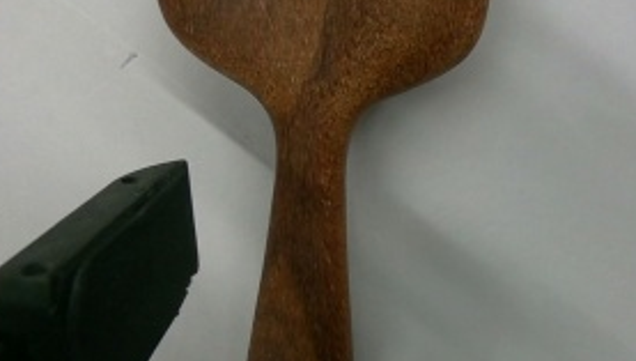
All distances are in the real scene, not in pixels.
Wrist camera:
[request] distance from the point at <586, 127> to the point at <26, 42>?
[reply] 7 inches
[request] distance from the point at <164, 148> to the handle at <306, 263>?
[reply] 2 inches
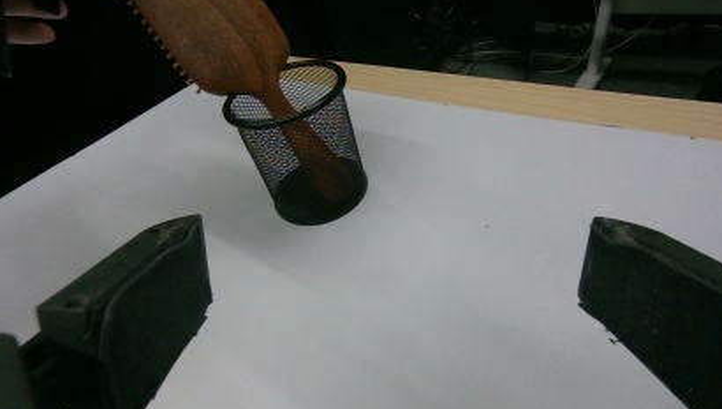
[request] distance from the point at <330, 111> to the cup at <298, 141>?
[reply] 1 inch
[request] distance from the point at <384, 386> to the point at <60, 177>?
[reply] 18 inches
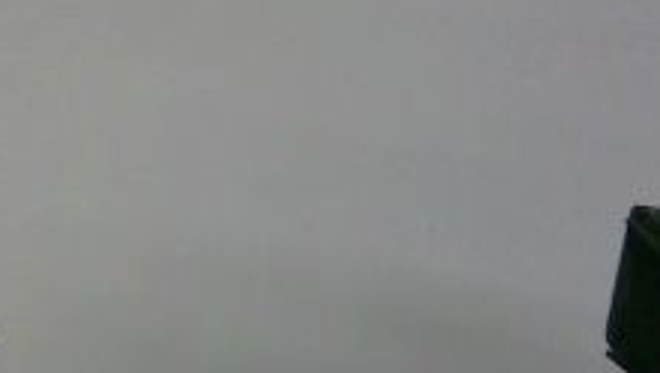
[request] distance from the point at <589, 70> to the point at <28, 210>?
[reply] 7 inches
[request] distance from the point at <341, 216> to the point at <64, 67>?
[reply] 5 inches
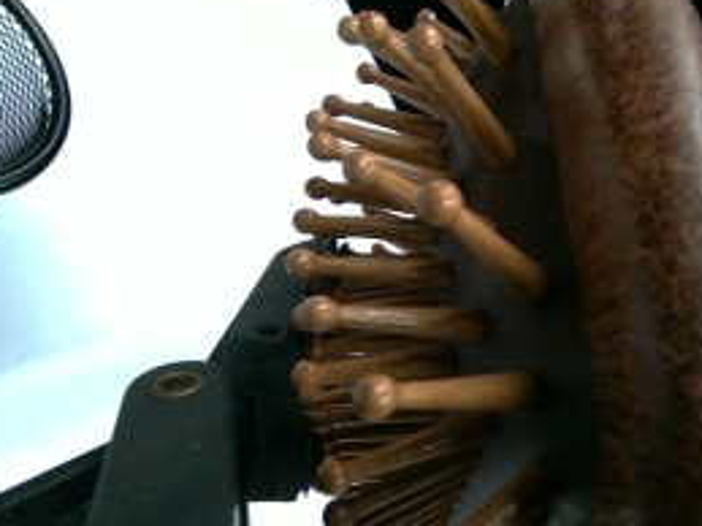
[request] distance from the wooden pins at <397, 321> to the point at <559, 397>?
[reply] 1 inch
[request] distance from the point at <681, 226> to the point at <20, 4>?
[reply] 9 inches
